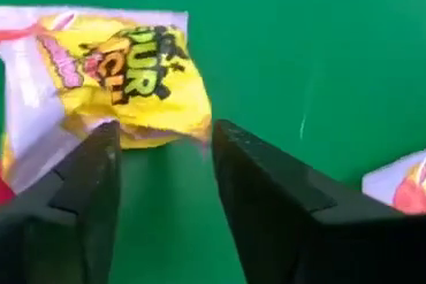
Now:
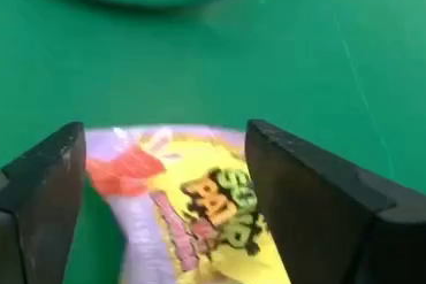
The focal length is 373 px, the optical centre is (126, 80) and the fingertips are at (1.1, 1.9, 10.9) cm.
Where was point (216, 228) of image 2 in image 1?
[120, 75]
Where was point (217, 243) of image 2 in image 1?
[123, 93]
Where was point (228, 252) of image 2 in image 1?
[138, 101]
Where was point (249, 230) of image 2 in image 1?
[155, 73]
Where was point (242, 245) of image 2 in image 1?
[150, 91]
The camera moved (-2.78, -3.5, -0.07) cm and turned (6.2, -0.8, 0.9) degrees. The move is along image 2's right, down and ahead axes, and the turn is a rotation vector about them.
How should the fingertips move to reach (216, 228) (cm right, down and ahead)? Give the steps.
In image 1: (120, 75)
Lens distortion: small
With the camera's turn undone = (120, 75) rotated by (-6.2, 0.8, -0.9) degrees = (125, 116)
Disparity in y = 116 - 228 = -112 px
Pixels from centre = 116 - 80 = 36 px
Depth = (focal length * move down - pixels from centre * move ahead) / disparity = (373 * (-3.5) - 36 * (-0.07)) / (-112) = (-1305.5 - (-2.52)) / (-112) = -1302.98 / (-112) = 11.6 cm
Right of the camera = (x - centre x) * depth / focal length = (216 - 126) * 11.6 / 373 = 2.8 cm
Down from the camera = (y - centre y) * depth / focal length = (228 - 80) * 11.6 / 373 = 4.6 cm
Offset = (right, down, depth) - fingertips = (2.8, 4.6, 11.6) - (1.1, 1.9, 10.9) = (1.7, 2.7, 0.7) cm
Would closing now pinch that exact spot? no
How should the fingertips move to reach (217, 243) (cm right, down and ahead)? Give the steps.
In image 1: (123, 93)
Lens distortion: small
With the camera's turn undone = (123, 93) rotated by (-6.2, 0.8, -0.9) degrees = (129, 134)
Disparity in y = 134 - 243 = -109 px
Pixels from centre = 134 - 80 = 54 px
Depth = (focal length * move down - pixels from centre * move ahead) / disparity = (373 * (-3.5) - 54 * (-0.07)) / (-109) = (-1305.5 - (-3.78)) / (-109) = -1301.72 / (-109) = 11.9 cm
Right of the camera = (x - centre x) * depth / focal length = (217 - 126) * 11.9 / 373 = 2.9 cm
Down from the camera = (y - centre y) * depth / focal length = (243 - 80) * 11.9 / 373 = 5.2 cm
Offset = (right, down, depth) - fingertips = (2.9, 5.2, 11.9) - (1.1, 1.9, 10.9) = (1.8, 3.3, 1.0) cm
Would closing now pinch that exact spot? no
